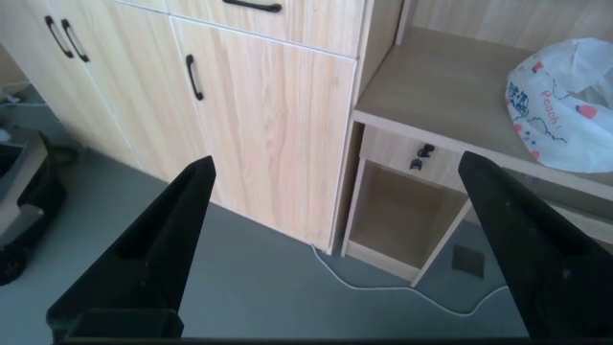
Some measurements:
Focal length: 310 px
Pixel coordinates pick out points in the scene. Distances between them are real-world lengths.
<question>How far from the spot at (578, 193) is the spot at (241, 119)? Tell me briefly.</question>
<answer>Around 69.3 cm, point to point.</answer>
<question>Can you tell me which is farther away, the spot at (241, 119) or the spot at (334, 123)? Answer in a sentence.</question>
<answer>That would be the spot at (241, 119).</answer>
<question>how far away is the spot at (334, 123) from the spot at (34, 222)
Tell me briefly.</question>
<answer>Best guess: 104.2 cm.</answer>
